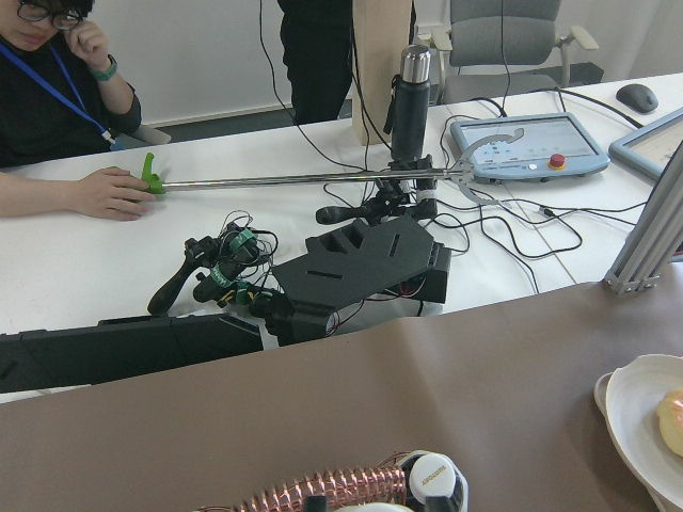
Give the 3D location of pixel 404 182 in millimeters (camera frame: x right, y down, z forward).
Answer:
(119, -143, 939)

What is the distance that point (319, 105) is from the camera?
58.58 inches

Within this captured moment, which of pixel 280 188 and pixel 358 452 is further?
pixel 280 188

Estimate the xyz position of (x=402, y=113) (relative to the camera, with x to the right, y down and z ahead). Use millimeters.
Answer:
(124, -296, 1010)

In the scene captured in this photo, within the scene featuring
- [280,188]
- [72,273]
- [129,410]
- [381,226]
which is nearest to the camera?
[129,410]

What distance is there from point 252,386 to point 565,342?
410mm

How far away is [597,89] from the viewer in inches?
51.49

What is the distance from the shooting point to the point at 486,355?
0.643 meters

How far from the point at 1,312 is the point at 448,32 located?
1.764 meters

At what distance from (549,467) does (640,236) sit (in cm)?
31.8

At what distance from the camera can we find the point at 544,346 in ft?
2.137

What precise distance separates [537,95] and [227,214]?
2.787ft

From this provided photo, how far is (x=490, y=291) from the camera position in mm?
852

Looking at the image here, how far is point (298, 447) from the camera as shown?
1.857 feet

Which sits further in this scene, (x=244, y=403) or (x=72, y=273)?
(x=72, y=273)

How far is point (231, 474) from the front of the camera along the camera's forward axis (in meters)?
0.547

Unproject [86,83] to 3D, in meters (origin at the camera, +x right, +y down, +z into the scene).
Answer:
(-0.616, -0.423, 1.196)

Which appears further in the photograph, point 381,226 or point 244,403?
point 381,226

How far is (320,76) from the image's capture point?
1412mm

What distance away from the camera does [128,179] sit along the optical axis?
0.983 m

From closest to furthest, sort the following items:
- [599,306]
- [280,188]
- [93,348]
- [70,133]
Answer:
[93,348]
[599,306]
[280,188]
[70,133]

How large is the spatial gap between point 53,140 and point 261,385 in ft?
3.004

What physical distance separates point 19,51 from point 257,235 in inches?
25.96
